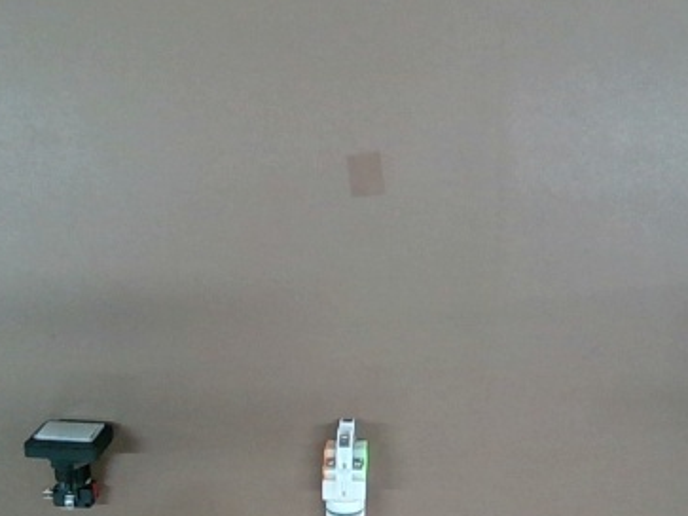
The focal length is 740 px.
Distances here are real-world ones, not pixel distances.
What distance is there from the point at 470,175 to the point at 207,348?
225mm

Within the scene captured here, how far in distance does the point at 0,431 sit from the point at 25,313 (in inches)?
3.55

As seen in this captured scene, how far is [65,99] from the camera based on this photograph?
0.530 m

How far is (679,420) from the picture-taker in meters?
0.520

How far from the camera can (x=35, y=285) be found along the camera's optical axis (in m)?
0.542

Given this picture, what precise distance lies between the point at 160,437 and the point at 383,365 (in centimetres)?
17.3

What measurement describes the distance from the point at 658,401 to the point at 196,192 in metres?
0.367

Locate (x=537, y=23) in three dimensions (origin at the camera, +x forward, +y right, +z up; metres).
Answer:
(0.505, 0.134, 0.162)

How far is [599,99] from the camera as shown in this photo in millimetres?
507

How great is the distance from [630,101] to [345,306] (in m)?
0.247

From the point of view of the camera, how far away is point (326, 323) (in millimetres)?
531

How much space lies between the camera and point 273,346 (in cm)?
53.4

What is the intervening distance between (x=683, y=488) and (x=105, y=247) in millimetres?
460

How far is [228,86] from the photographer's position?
522 millimetres

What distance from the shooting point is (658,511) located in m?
0.525

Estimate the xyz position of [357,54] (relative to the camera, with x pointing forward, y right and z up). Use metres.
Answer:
(0.515, 0.010, 0.140)

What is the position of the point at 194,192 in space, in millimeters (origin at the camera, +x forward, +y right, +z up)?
(529, -104, 45)

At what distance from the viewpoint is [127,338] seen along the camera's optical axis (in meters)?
0.541
